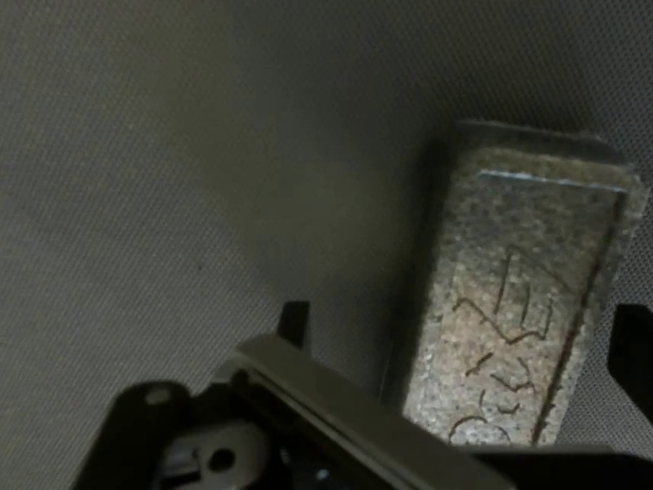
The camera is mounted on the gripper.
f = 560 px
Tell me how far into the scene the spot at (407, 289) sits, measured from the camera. 17.3 cm or so.
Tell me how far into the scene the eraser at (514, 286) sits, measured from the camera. 14.7 cm or so.
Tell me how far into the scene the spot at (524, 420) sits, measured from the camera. 16.5 cm or so.
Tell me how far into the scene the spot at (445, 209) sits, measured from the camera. 13.8 cm or so.
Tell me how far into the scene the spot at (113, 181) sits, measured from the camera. 16.7 cm or so.
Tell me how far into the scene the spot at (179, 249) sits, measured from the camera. 17.5 cm or so.
